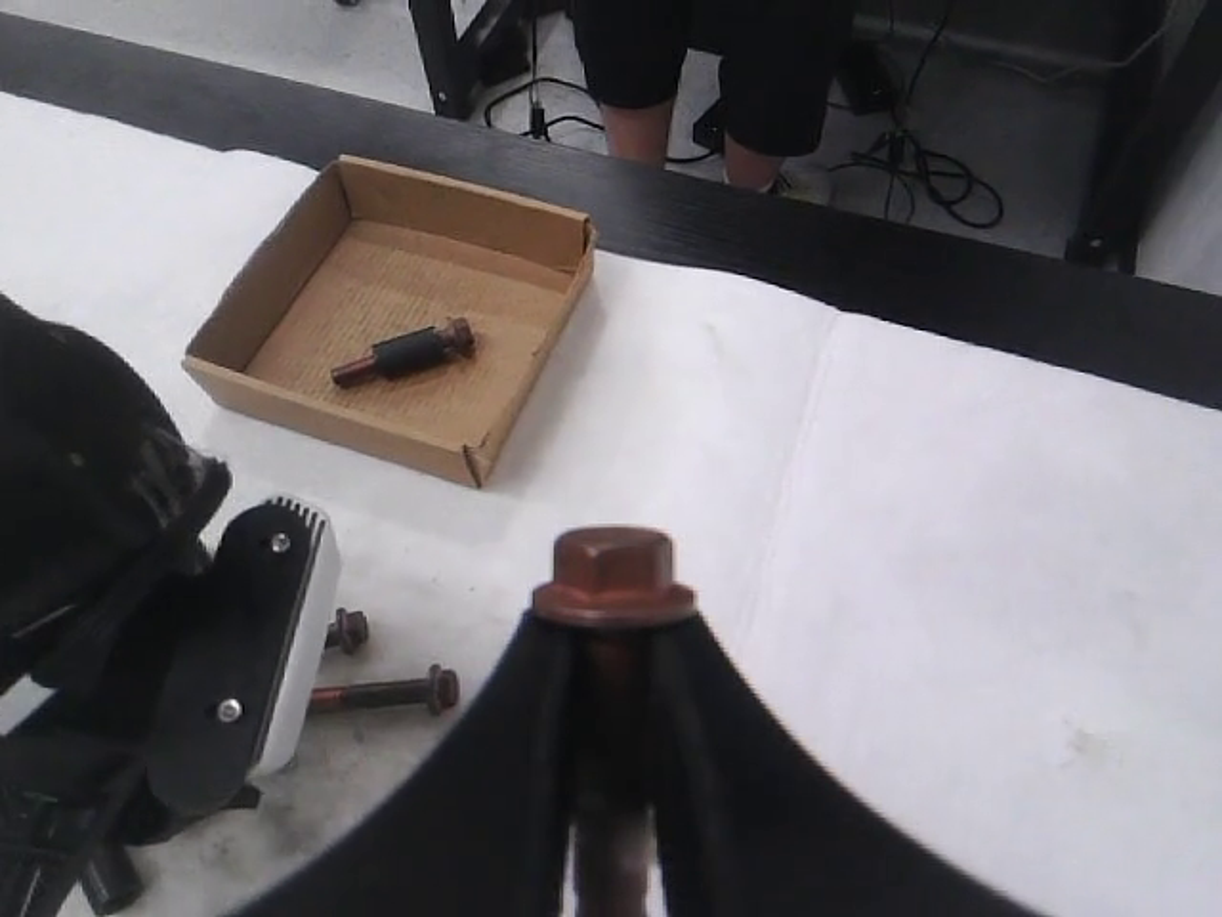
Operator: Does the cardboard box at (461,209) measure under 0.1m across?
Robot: no
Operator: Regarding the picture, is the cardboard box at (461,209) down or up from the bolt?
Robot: up
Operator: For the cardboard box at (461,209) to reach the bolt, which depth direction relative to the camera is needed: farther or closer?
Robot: closer
